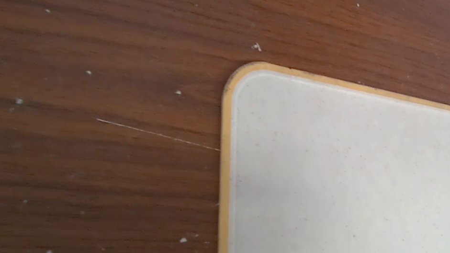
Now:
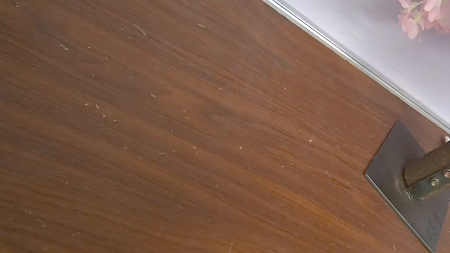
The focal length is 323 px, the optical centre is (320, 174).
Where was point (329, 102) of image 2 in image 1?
out of view
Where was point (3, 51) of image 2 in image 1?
out of view
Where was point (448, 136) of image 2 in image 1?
out of view
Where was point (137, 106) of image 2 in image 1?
out of view
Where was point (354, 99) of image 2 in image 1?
out of view
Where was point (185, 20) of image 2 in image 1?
out of view
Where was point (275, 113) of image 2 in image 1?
out of view
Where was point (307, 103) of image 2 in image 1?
out of view
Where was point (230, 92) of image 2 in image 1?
out of view
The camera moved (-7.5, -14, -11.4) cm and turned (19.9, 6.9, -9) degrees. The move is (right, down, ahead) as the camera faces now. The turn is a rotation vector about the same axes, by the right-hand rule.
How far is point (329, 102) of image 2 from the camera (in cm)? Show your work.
In image 1: out of view, so can't triangulate
Estimated depth ≈ 42.2 cm
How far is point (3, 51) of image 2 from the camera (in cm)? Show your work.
In image 1: out of view, so can't triangulate
Estimated depth ≈ 23.5 cm
